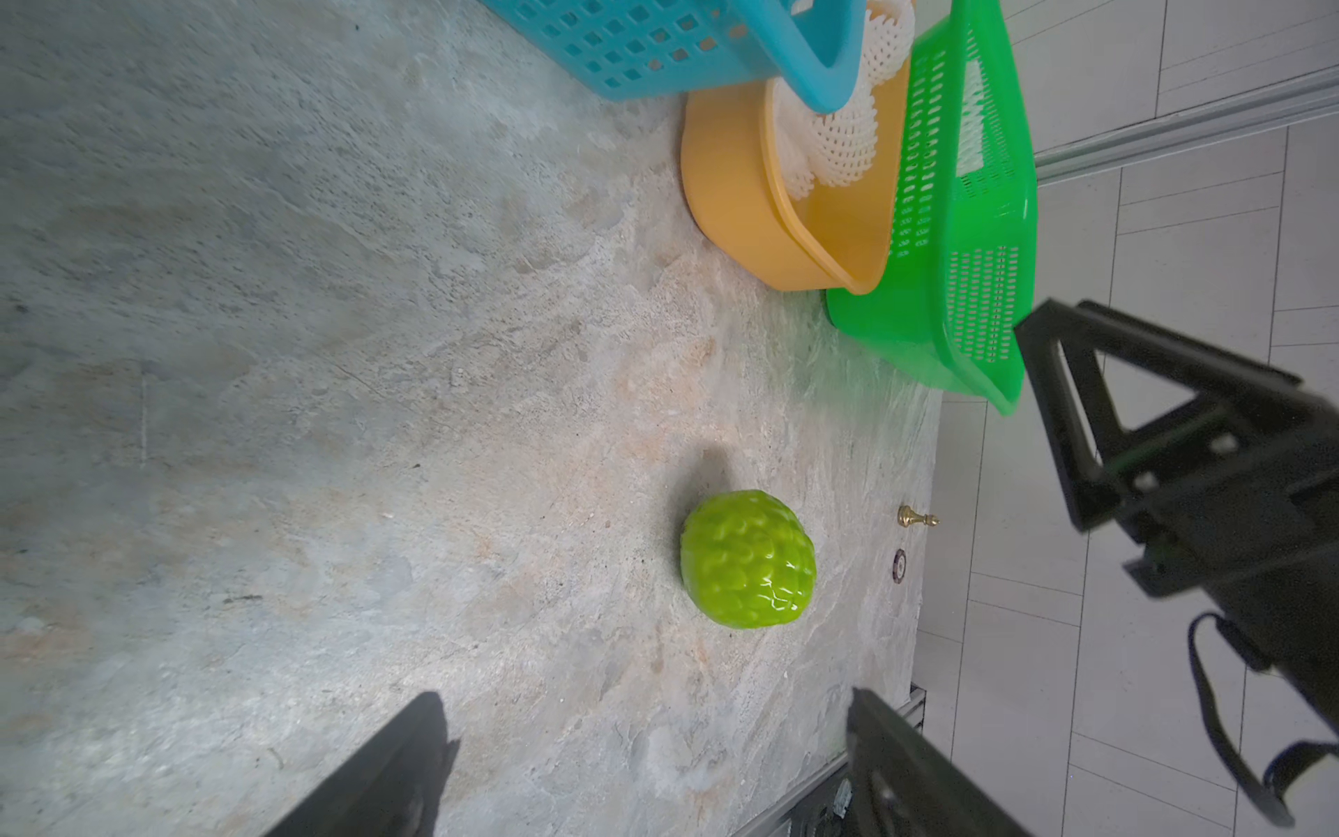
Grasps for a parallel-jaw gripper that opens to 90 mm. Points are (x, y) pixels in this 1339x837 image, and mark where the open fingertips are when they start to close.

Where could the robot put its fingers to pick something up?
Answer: [[739, 479], [757, 631]]

